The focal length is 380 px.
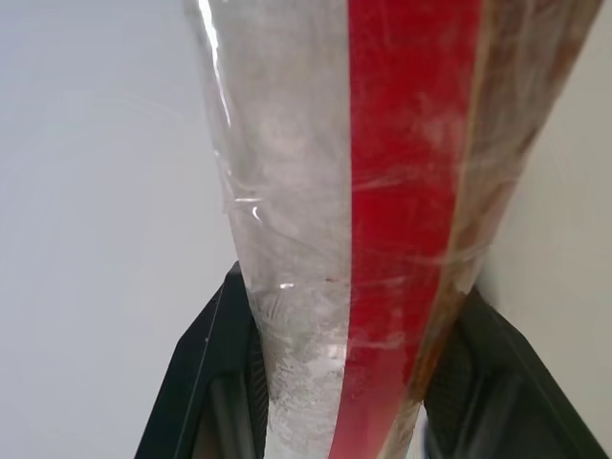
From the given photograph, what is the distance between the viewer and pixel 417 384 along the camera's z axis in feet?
0.241

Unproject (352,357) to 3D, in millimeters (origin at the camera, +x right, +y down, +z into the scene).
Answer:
(8, 23, 67)

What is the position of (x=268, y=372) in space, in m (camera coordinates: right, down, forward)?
(-0.008, 0.029, 0.076)

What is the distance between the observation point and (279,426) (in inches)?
3.40

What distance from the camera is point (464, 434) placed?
2.56 inches

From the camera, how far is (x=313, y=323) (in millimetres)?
66

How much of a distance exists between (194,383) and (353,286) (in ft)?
0.099

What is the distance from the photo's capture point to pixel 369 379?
0.232 ft

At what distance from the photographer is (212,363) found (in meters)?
0.062

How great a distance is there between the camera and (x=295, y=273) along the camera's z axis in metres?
0.063

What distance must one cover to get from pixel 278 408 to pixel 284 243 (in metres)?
0.042

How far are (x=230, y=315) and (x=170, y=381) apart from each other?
15 mm

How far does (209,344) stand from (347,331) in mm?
24

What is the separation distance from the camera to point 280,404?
0.081 metres

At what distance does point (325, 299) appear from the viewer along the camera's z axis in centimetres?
6.3

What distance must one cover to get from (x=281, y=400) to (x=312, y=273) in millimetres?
35

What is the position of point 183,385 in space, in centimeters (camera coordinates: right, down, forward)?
(-2.0, 2.5, 6.0)
